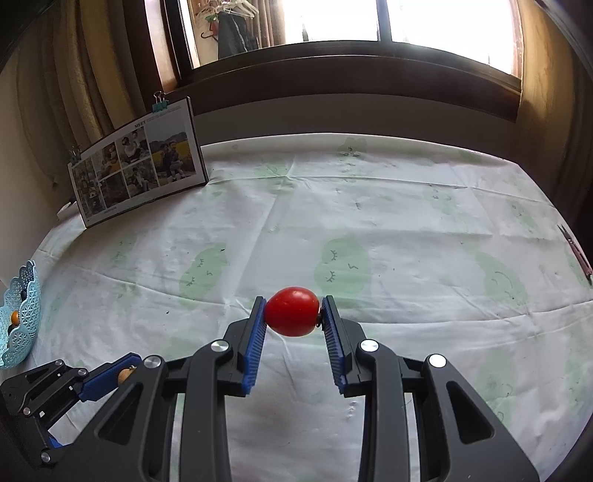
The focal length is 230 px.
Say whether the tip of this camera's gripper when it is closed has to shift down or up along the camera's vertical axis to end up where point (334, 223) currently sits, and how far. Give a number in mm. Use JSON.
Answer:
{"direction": "up", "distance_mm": 57}

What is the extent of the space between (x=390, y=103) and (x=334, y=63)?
185 mm

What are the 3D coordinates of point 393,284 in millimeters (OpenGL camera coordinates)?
(76, -30, -161)

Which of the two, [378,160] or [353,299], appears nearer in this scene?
[353,299]

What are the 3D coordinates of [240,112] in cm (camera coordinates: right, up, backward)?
(-16.5, 40.1, -60.0)

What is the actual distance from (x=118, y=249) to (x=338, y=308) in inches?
11.44

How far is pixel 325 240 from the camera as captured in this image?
0.20 metres

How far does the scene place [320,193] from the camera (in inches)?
10.11

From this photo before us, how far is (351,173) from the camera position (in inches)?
11.01

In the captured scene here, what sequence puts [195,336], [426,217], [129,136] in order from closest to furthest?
[195,336]
[426,217]
[129,136]

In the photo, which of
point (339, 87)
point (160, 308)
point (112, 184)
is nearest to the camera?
point (160, 308)

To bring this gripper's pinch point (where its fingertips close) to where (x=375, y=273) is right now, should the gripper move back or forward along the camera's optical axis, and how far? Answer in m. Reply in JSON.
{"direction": "forward", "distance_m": 0.042}

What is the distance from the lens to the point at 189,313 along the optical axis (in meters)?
0.17

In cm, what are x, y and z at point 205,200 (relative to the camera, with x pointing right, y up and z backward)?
(-11.9, 5.8, -28.5)

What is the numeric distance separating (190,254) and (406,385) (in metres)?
0.21

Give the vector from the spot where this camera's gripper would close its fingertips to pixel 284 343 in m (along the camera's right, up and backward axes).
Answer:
(-0.007, -0.029, -0.012)

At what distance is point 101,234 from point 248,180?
27.5 cm

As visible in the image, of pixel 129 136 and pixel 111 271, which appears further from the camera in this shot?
pixel 129 136

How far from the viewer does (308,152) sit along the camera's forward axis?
337mm

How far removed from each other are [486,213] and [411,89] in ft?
1.56

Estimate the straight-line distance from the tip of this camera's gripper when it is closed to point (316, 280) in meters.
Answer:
0.05

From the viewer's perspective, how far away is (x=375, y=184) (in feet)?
0.85

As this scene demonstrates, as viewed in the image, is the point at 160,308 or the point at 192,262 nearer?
the point at 160,308

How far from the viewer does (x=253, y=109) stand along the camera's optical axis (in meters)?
0.59

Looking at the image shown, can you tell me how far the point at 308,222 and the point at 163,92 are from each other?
0.77 metres

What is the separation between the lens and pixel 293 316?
0.11 meters

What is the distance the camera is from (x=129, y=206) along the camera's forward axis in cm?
31.7
